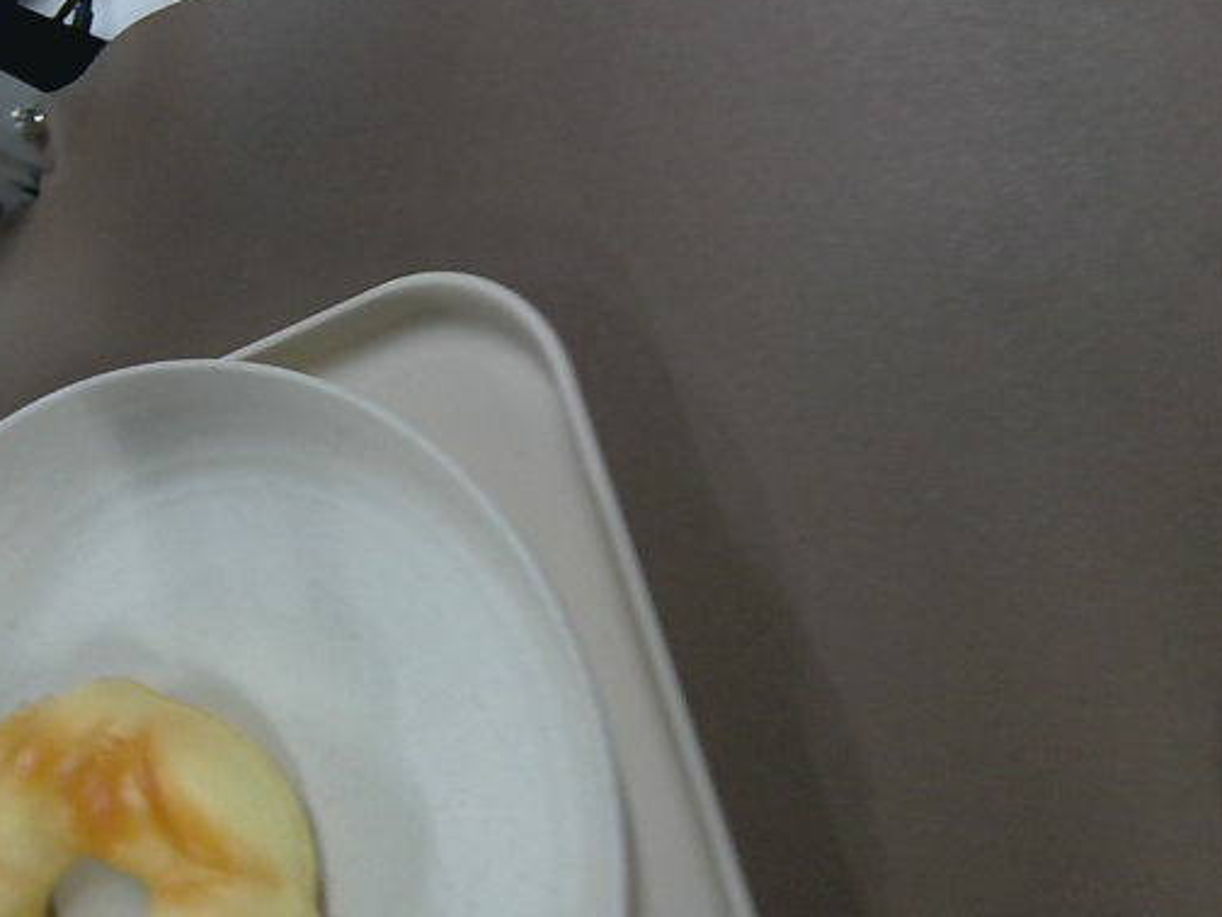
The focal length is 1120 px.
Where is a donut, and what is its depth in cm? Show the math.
Location: (110, 809)
Opposite edges: (106, 680), (106, 867)
Apparent span = 867 - 680 = 187 px
Actual span ≈ 3.7 cm
Distance = focal length × actual span / apparent span = 1120 × 3.7 / 187 = 22.2 cm
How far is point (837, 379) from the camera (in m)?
0.23
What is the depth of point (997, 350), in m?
0.22
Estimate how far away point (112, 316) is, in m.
0.29
